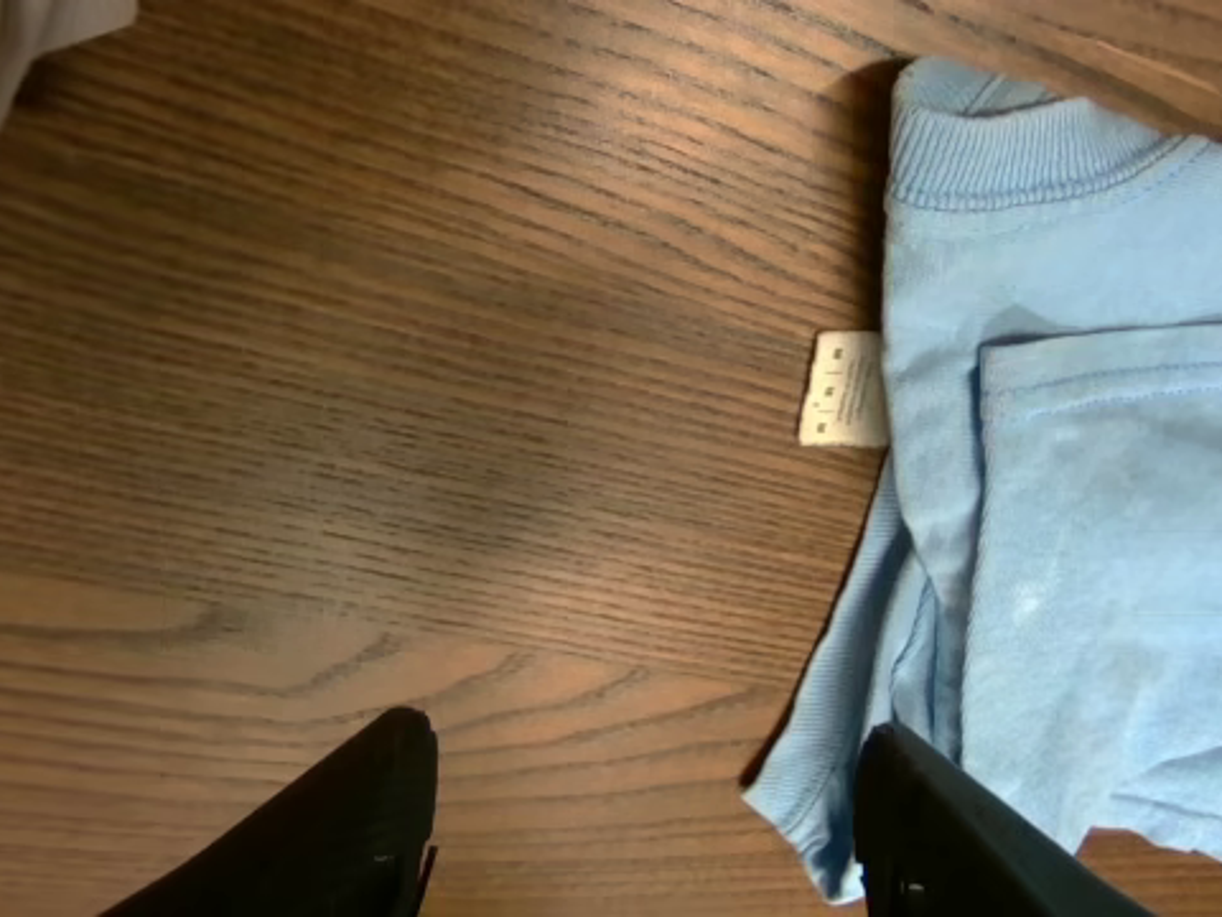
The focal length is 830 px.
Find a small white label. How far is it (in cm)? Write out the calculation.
Location: (843, 396)
Endpoints: (842, 332), (842, 447)
Size in pixels = 447 - 332 = 115 px
Real size ≈ 2.7 cm
Distance = focal length × real size / size in pixels = 830 × 2.7 / 115 = 19.5 cm
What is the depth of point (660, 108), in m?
0.15
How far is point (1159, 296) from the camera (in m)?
0.18
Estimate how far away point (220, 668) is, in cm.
19.1
